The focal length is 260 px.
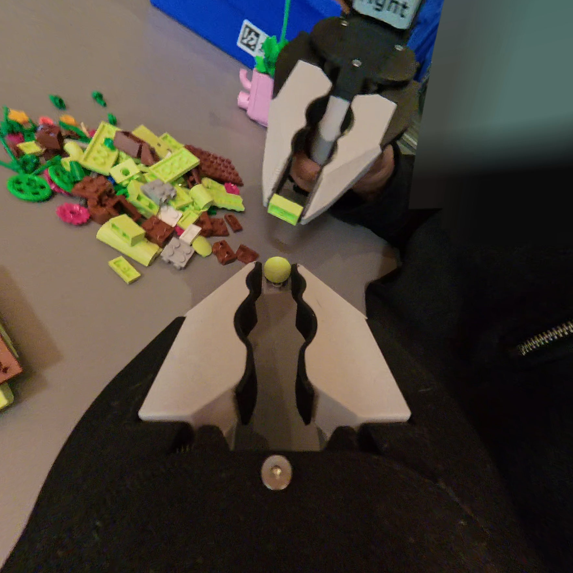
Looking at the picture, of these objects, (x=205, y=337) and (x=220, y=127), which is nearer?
(x=205, y=337)

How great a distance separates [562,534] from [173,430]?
0.520 ft

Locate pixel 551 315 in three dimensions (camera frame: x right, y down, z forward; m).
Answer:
(0.155, 0.018, 0.157)

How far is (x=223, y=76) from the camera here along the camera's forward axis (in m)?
0.348

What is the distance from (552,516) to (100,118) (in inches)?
14.01

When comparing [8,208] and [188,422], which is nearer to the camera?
[188,422]

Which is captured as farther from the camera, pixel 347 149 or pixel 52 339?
pixel 347 149

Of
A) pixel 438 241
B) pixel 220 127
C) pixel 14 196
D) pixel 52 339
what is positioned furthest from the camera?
pixel 220 127

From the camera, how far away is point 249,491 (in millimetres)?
46

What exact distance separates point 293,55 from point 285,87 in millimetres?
31

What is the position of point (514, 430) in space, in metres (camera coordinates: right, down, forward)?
(0.121, 0.076, 0.140)

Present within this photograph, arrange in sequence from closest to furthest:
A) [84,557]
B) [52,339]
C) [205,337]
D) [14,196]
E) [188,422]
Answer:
[84,557]
[188,422]
[205,337]
[52,339]
[14,196]

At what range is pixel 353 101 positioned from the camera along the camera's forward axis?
16.1 centimetres

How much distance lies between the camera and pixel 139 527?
42mm

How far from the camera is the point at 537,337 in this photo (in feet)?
0.518

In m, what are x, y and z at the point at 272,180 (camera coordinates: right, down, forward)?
(-0.007, -0.054, 0.135)

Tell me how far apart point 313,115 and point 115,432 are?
7.29 inches

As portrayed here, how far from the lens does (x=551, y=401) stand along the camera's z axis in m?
0.136

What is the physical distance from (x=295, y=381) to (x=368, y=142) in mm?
152

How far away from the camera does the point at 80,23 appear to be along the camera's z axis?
25.2 cm

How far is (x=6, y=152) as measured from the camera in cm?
15.3

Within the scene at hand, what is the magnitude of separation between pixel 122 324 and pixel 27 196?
3.52 inches

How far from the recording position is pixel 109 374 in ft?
0.409
